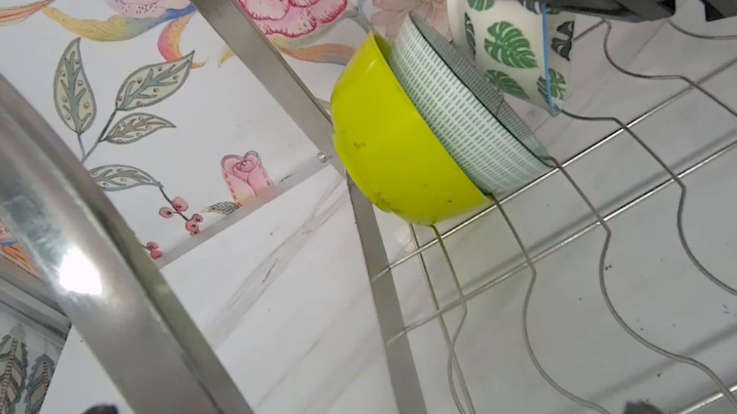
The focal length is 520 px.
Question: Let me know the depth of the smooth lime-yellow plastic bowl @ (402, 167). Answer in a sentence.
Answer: The smooth lime-yellow plastic bowl @ (402, 167) has a depth from the camera of 252 mm.

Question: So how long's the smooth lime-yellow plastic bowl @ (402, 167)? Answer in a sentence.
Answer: End to end, the smooth lime-yellow plastic bowl @ (402, 167) spans about 88 mm.

